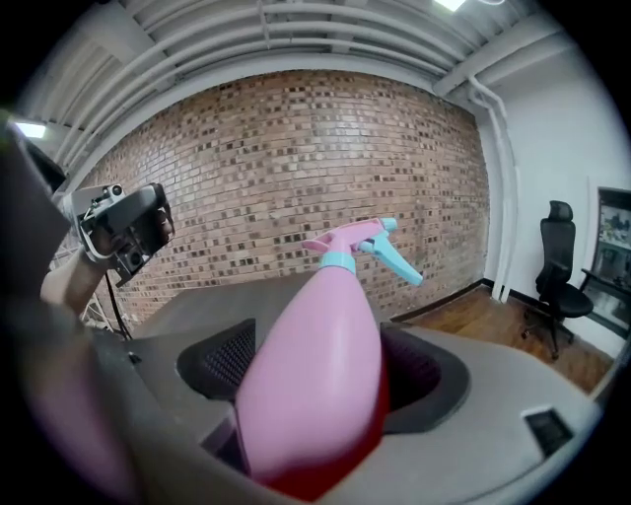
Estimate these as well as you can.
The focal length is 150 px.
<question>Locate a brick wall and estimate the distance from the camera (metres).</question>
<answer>(295, 167), 0.913 m</answer>
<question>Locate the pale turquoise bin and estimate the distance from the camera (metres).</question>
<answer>I can't find the pale turquoise bin in this picture.</answer>
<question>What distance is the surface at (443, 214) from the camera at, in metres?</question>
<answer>1.118 m</answer>
